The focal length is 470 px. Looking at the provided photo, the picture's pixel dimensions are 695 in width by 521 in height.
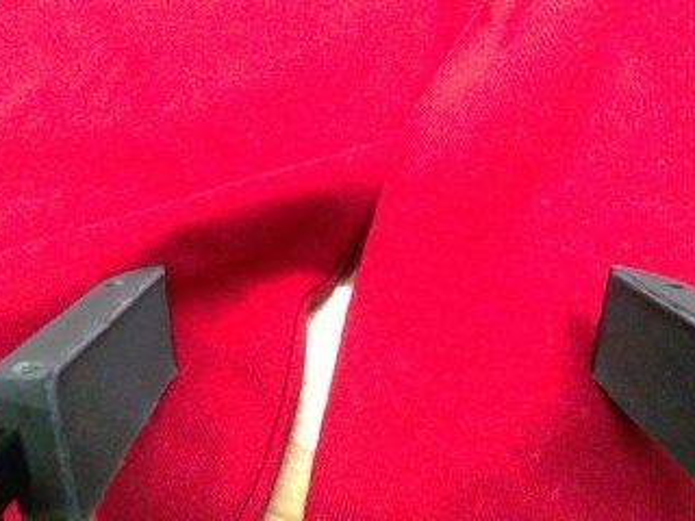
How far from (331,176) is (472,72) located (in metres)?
0.05

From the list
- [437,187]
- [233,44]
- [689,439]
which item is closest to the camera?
[689,439]

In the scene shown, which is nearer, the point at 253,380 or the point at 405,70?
the point at 253,380

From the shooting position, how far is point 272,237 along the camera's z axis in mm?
97

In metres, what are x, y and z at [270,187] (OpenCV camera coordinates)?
(-0.016, -0.015, 0.096)

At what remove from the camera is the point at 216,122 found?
0.13 m

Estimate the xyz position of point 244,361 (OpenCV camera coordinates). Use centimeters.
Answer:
(-2.0, 2.0, 9.2)

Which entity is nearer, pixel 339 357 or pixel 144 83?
pixel 339 357

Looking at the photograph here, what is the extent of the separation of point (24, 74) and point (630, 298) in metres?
0.16

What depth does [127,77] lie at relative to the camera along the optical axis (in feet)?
0.45

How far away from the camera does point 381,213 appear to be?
100 mm

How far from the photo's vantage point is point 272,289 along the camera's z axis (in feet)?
0.32

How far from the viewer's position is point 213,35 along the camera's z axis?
14.4 cm

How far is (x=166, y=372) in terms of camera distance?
3.35 inches

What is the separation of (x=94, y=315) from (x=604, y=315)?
86mm

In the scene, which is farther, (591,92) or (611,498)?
(591,92)

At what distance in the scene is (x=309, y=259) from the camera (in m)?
0.10

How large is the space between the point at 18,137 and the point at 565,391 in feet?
0.47

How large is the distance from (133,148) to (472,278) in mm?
94

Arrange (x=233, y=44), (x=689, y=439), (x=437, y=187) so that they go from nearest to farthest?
(x=689, y=439) < (x=437, y=187) < (x=233, y=44)

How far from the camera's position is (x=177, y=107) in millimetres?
132

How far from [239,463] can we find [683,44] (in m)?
0.16

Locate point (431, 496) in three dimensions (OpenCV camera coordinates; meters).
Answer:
(0.014, 0.040, 0.080)
